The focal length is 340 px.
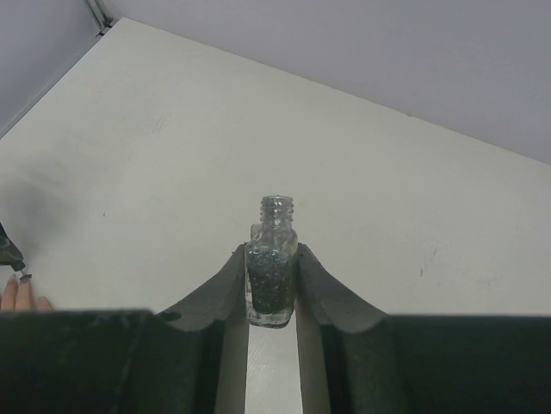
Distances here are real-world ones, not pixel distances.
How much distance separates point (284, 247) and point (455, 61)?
0.55 meters

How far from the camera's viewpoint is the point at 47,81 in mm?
766

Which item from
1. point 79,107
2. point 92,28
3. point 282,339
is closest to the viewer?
point 282,339

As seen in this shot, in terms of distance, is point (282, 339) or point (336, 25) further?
point (336, 25)

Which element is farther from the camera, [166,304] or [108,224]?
[108,224]

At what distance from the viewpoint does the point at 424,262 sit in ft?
1.73

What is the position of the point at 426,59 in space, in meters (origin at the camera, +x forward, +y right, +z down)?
(0.543, 0.245, -0.248)

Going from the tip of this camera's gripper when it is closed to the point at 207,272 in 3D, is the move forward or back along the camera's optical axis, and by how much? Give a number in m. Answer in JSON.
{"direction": "forward", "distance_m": 0.377}

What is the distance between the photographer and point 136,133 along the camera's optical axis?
64.5 centimetres

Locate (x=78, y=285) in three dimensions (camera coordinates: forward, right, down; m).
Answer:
(0.524, -0.311, 0.116)

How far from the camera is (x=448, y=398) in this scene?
0.03 m

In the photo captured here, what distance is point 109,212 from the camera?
575mm

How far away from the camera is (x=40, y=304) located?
50.2cm

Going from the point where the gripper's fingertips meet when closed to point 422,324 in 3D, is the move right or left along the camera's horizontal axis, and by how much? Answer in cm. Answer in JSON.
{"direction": "right", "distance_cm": 1.6}

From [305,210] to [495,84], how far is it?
360 mm

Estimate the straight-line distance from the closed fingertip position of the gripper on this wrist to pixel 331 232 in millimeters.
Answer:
412

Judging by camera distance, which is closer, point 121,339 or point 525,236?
point 121,339

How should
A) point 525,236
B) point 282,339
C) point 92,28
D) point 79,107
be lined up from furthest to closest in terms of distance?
point 92,28
point 79,107
point 525,236
point 282,339

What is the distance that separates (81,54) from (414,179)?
0.79 m

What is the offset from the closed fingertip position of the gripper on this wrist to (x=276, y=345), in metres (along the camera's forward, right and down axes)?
(0.332, 0.002, 0.175)

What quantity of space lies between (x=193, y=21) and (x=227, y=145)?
11.78 inches

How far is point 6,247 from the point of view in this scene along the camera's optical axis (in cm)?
45.1

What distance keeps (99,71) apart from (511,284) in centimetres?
87.7

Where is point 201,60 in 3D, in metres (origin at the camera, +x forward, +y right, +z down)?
(0.724, -0.164, -0.326)

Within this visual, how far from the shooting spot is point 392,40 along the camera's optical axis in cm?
54.1

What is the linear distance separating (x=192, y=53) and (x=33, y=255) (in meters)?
0.51

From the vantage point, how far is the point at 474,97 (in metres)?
0.56
